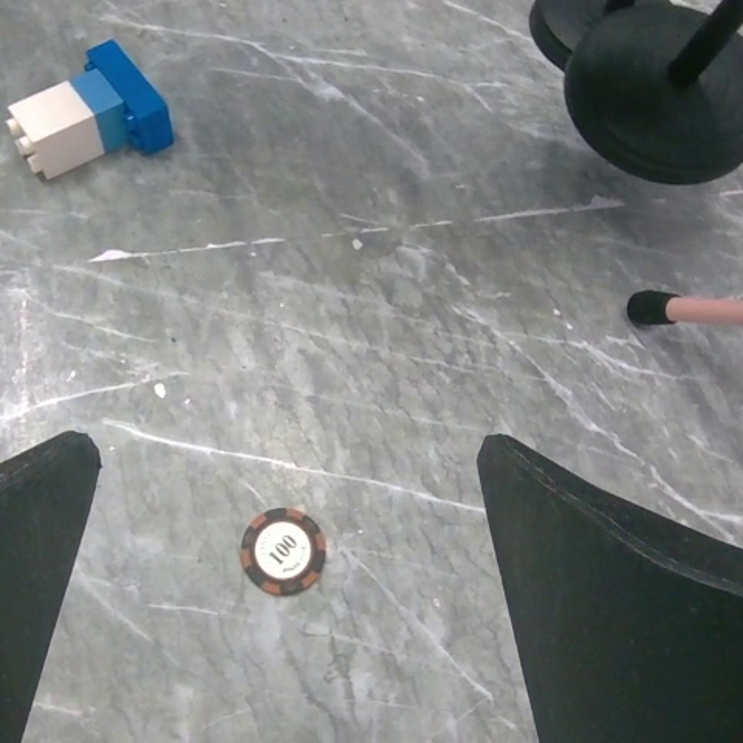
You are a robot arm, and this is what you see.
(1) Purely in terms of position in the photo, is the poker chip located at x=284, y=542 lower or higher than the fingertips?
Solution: lower
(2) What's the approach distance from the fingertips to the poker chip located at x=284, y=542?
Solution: 61 millimetres
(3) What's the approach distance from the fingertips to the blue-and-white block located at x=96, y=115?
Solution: 274 millimetres
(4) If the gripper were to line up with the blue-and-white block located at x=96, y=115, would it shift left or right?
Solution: left
